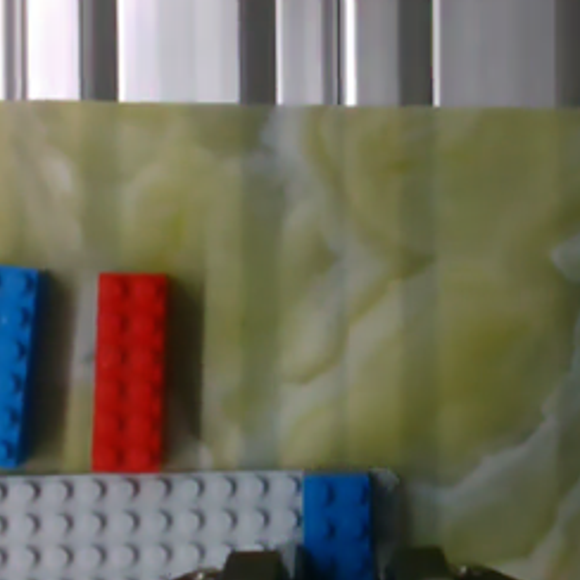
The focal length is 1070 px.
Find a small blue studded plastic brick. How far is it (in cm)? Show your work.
Pixel: (336, 493)
Edge pixels: (305, 537), (372, 537)
Size in pixels = 372 - 305 = 67 px
True size ~ 1.6 cm
Distance = focal length * true size / size in pixels = 1070 * 1.6 / 67 = 25.6 cm
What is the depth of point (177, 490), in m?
0.264
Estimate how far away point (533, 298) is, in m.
0.268
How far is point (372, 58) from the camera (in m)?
0.270
